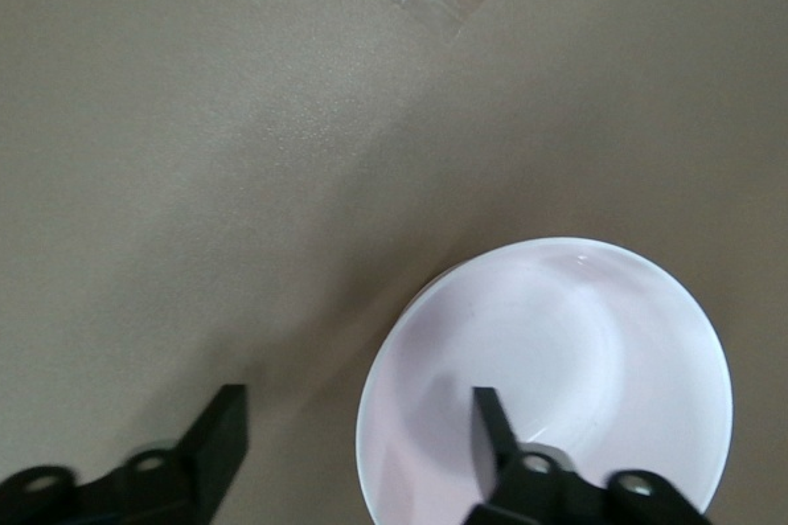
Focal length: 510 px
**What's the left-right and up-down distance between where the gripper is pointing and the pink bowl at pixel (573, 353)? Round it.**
right by 0.08 metres, up by 0.00 metres

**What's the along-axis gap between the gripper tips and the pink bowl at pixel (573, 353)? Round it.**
about 0.04 metres

